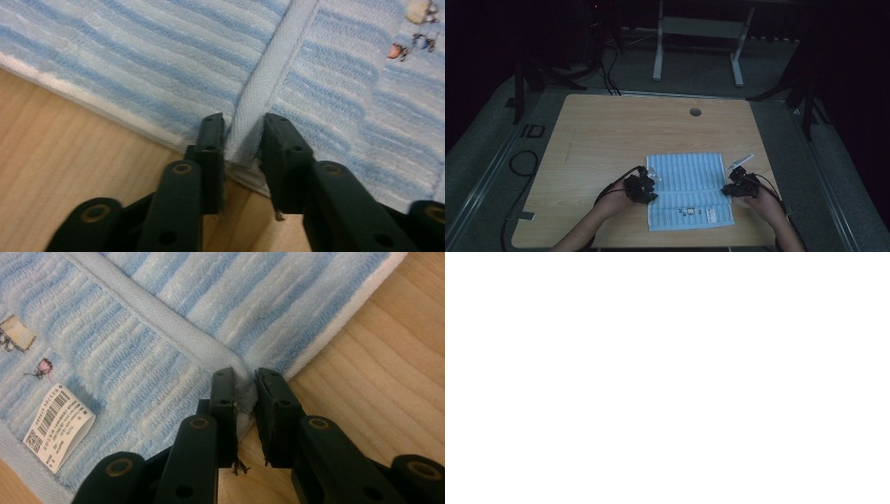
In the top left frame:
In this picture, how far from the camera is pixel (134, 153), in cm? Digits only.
11.4
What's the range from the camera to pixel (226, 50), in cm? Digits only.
12.4
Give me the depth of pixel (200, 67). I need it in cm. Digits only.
12.2
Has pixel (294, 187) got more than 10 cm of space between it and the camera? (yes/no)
no
